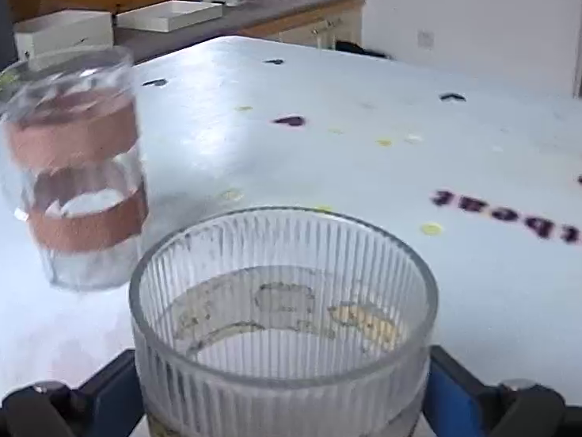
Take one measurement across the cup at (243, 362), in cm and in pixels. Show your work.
Real span ≈ 5.8 cm
Endpoints: (137, 362), (427, 362)
Span in pixels = 427 - 137 = 290 px
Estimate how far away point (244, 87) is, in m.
0.701
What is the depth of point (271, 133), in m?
0.568
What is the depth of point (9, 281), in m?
0.353
